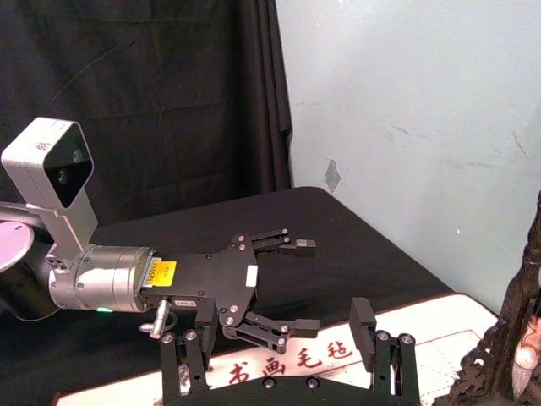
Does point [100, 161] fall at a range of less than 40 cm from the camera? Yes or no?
no
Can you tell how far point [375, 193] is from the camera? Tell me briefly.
The camera depth at point [375, 193] is 56.5 cm.
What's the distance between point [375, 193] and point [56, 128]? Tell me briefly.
Point [375, 193] and point [56, 128] sit about 48.1 cm from each other.
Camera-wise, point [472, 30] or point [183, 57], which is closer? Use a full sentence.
Out of point [472, 30] and point [183, 57], closest to the camera is point [472, 30].
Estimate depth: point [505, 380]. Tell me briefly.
By my estimate, point [505, 380] is 25.4 cm from the camera.
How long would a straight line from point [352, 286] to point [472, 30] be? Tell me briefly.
Straight-line distance, point [352, 286] to point [472, 30]: 32.3 cm.
